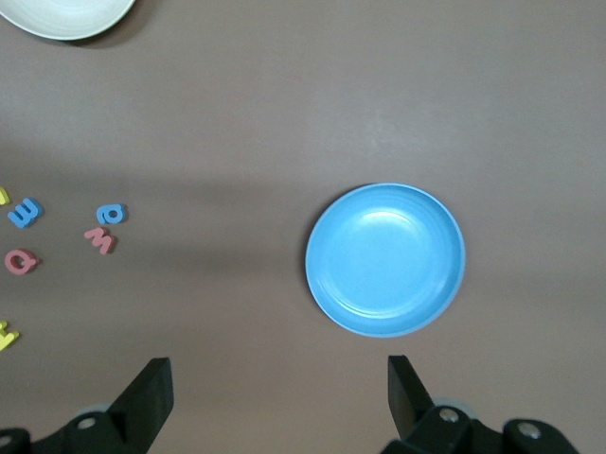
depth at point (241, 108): 0.441 m
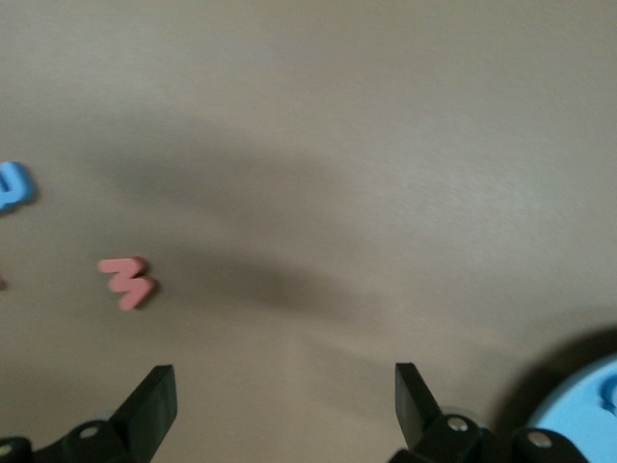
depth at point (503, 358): 0.239 m
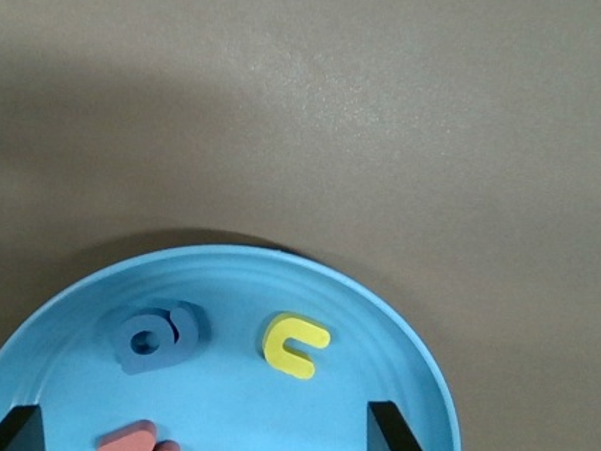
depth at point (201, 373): 0.223 m
